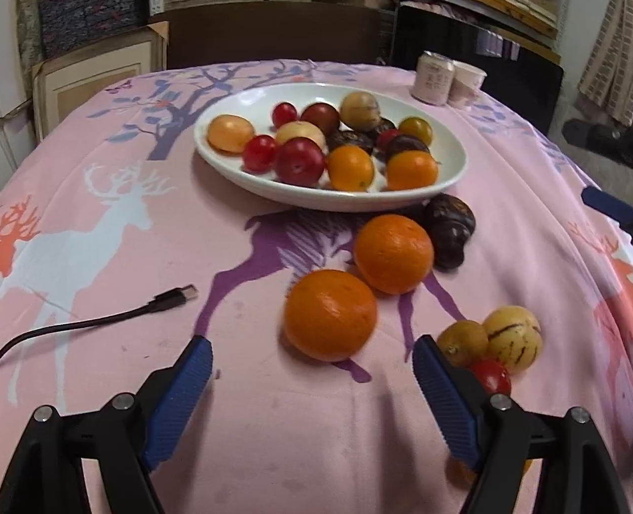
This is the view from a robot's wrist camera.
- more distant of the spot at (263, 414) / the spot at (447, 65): spot at (447, 65)
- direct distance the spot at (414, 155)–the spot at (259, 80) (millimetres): 366
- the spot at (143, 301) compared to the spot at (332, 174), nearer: spot at (143, 301)
